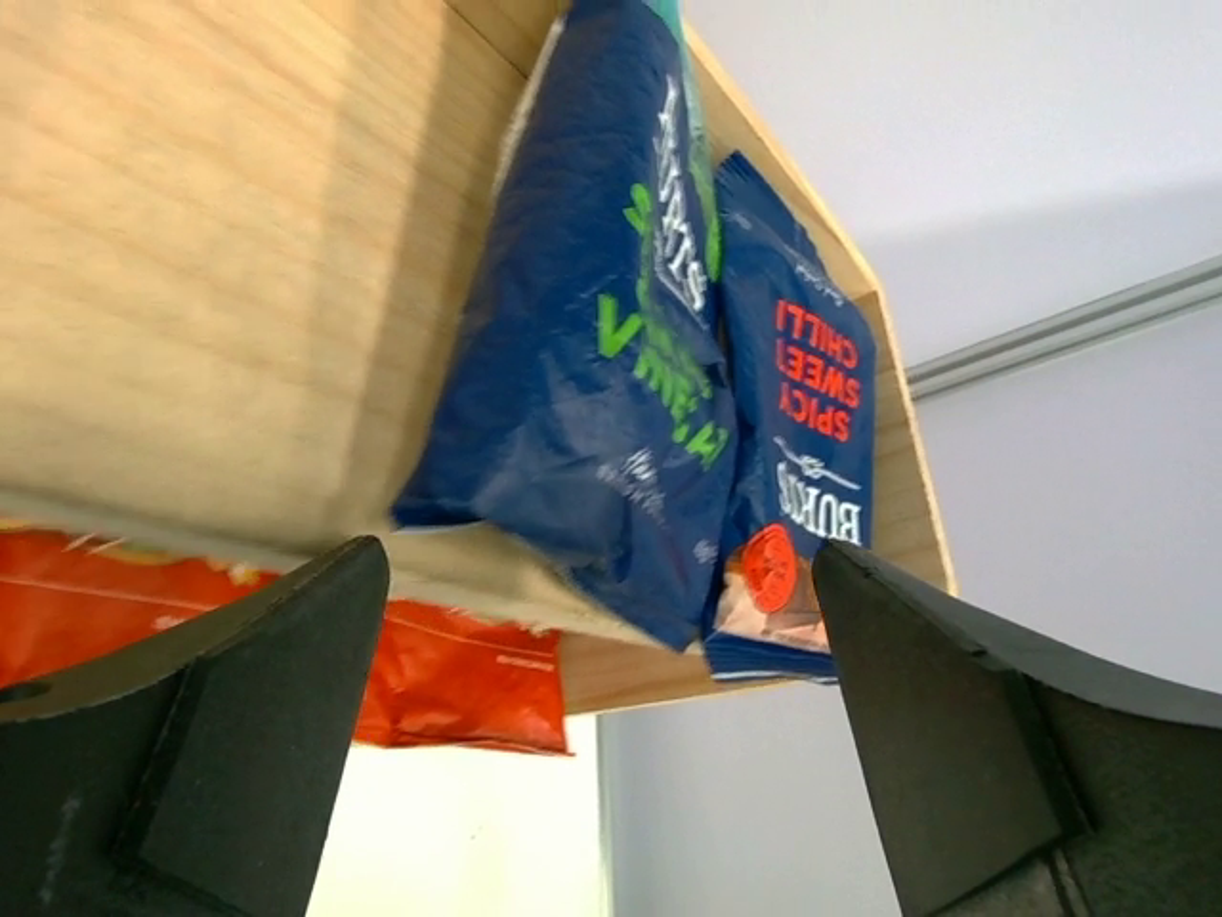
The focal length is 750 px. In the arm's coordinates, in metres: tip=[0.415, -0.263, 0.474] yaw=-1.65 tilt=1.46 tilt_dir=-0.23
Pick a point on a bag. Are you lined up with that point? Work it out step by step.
Bag: pixel (799, 339)
Where the gripper would land if it went straight down: (458, 604)
Gap right in the image ≈ 0.121 m
Gap up in the image ≈ 0.135 m
Image right, in the arm's axes = (cos(yaw), sin(yaw)) = (cos(-1.65), sin(-1.65)) = (-0.079, -0.997)
Image up, in the arm's axes = (-sin(yaw), cos(yaw)) = (0.997, -0.079)
Move = gap right × image right + gap up × image up = 0.121 × (-0.079, -0.997) + 0.135 × (0.997, -0.079) = (0.125, -0.131) m
Target = tip + move = (0.415, -0.263) + (0.125, -0.131) = (0.540, -0.394) m
Distance to move = √(0.125² + (-0.131)²) = 0.181 m
Lined up (within 0.02 m)? 0.181 ≥ 0.02, so no
